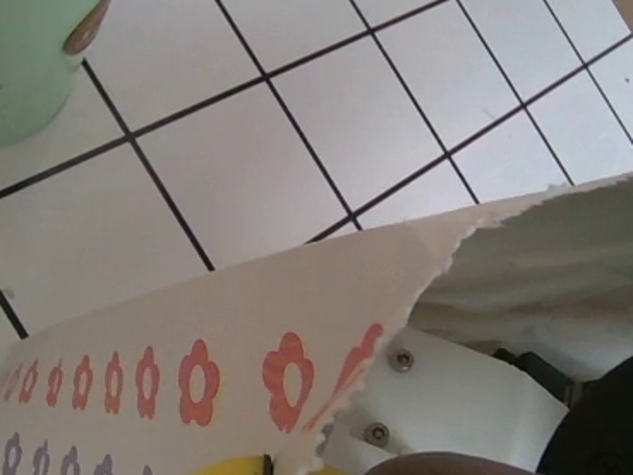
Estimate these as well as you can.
Question: Depth reading at the spot at pixel <93, 100>?
Answer: 35.1 cm.

Question: I'd like the distance from the camera to the spot at pixel <606, 57>.
Answer: Depth: 61.3 cm.

Question: Is the spot at pixel <383, 162> or is the spot at pixel <436, 436> the farther one from the camera?
Answer: My answer is the spot at pixel <383, 162>.

Question: Given the spot at pixel <421, 132> and the spot at pixel <19, 33>, return the one closer to the camera.
Answer: It looks like the spot at pixel <19, 33> is nearer.

Question: The spot at pixel <6, 114> — depth?
Answer: About 29.0 cm from the camera.

Question: what's the real distance the spot at pixel <19, 33> to the spot at pixel <436, 436>
Answer: About 19.5 cm apart.

